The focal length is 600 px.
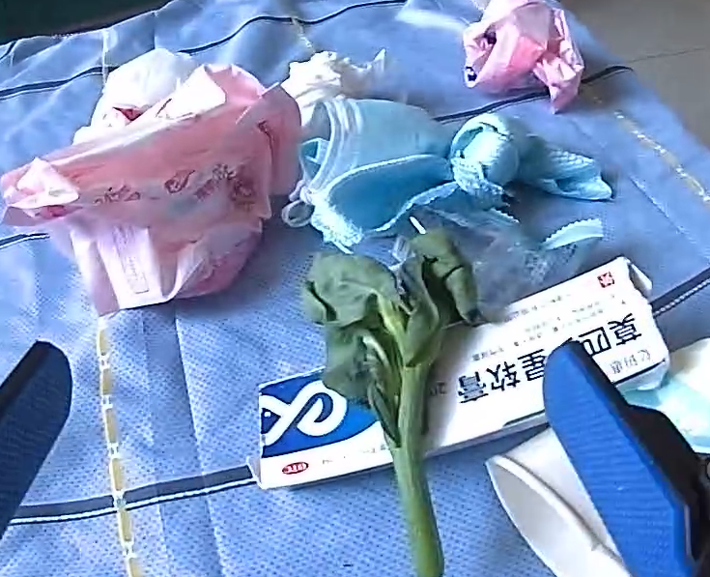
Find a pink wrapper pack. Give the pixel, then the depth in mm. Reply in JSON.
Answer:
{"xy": [175, 190], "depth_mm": 237}

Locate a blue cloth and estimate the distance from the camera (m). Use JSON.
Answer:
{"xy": [40, 529], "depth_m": 0.186}

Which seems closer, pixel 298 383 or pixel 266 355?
pixel 298 383

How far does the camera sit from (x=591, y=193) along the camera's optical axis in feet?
0.936

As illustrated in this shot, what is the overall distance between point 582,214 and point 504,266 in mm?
76

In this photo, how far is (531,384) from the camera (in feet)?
0.569

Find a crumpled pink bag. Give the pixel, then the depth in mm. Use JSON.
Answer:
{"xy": [523, 45], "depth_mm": 304}

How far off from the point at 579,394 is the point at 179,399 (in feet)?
0.538

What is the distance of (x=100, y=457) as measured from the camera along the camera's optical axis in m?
0.207

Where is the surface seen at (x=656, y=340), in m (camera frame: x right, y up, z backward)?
(0.092, -0.019, -0.165)

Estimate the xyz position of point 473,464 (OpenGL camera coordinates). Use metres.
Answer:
(0.043, -0.064, -0.205)

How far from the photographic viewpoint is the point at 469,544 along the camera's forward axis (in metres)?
0.186

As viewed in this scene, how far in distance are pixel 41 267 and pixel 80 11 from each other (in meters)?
1.601

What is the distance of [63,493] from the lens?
196mm

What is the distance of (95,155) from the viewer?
8.32 inches

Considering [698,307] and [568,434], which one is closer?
[568,434]

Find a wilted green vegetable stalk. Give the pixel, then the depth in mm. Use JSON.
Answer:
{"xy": [397, 364], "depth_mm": 179}

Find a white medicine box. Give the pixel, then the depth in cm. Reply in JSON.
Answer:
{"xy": [484, 384], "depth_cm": 17.9}

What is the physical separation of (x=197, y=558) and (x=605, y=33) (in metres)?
1.624

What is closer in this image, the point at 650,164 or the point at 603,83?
the point at 650,164

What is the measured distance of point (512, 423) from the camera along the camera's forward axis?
6.72 inches

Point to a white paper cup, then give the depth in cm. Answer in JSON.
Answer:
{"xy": [557, 508], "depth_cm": 15.8}

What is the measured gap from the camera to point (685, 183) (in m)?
0.294
